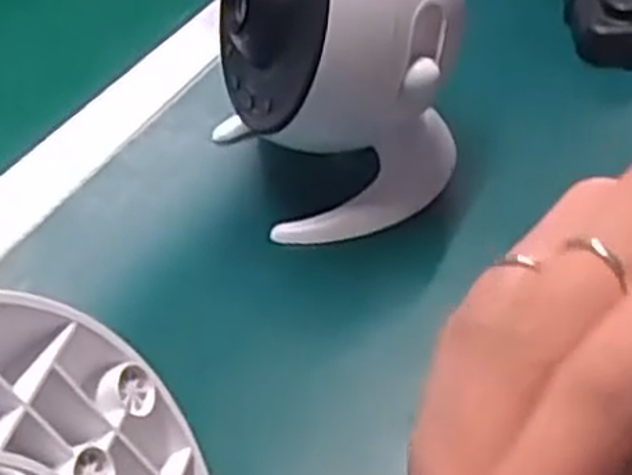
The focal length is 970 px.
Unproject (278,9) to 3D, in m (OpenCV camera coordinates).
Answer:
(-0.015, -0.091, 0.382)

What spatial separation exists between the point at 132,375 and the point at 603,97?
364 millimetres

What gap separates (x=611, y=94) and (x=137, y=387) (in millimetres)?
366

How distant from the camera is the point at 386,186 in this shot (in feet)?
1.391

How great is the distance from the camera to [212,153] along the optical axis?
47.5 cm

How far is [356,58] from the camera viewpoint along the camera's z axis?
0.382m

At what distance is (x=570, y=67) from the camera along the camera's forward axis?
50.8 cm

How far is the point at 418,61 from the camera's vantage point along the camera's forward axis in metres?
0.371

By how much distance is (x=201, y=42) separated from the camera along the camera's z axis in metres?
0.523

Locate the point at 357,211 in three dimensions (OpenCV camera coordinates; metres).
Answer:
(0.018, -0.012, 0.416)

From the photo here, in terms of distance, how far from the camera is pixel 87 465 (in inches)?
7.83

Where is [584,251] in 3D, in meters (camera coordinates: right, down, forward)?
(0.053, 0.003, 0.190)

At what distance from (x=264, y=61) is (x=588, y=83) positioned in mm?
199

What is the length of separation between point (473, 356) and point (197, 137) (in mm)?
312

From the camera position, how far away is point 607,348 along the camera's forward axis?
0.176m

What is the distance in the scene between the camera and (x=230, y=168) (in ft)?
1.526
